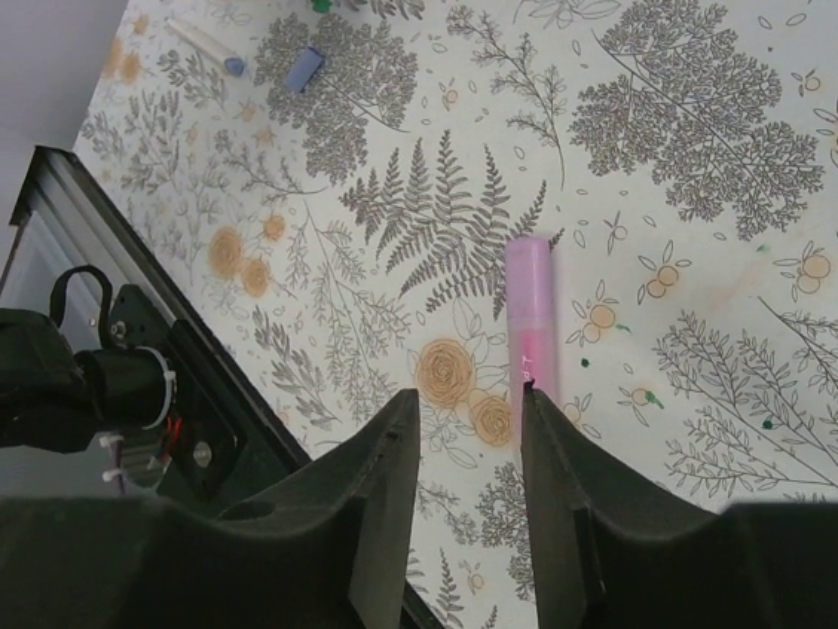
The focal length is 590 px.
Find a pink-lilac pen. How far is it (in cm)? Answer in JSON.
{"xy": [529, 281], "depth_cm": 29.0}
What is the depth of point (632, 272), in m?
0.282
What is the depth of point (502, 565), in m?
0.315
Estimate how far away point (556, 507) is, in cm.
8.6
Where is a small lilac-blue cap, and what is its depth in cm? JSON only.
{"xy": [308, 63], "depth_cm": 38.8}
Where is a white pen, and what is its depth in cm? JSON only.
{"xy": [226, 58], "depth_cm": 43.6}
